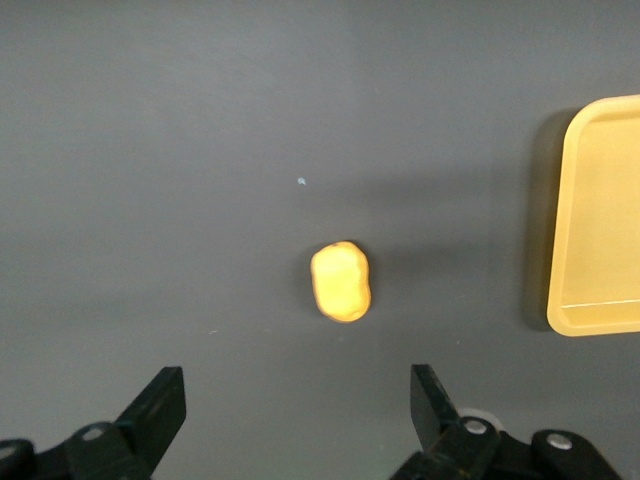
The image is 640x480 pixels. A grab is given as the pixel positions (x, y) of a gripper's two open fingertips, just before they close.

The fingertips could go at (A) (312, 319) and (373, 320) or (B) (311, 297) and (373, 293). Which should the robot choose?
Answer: B

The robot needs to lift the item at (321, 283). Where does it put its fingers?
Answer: [[305, 282], [376, 275]]

